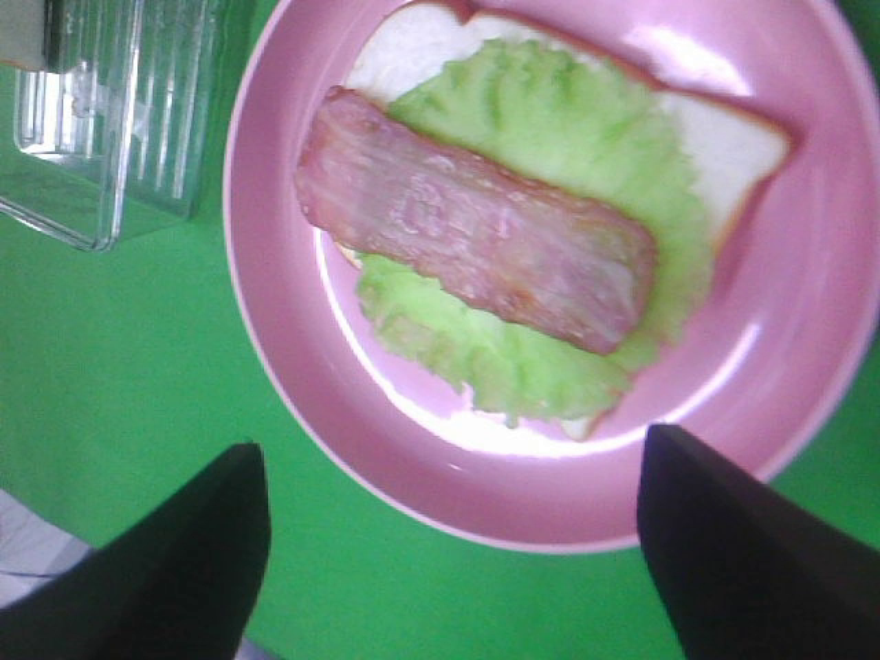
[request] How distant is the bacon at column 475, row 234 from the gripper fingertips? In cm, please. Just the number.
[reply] 10.7
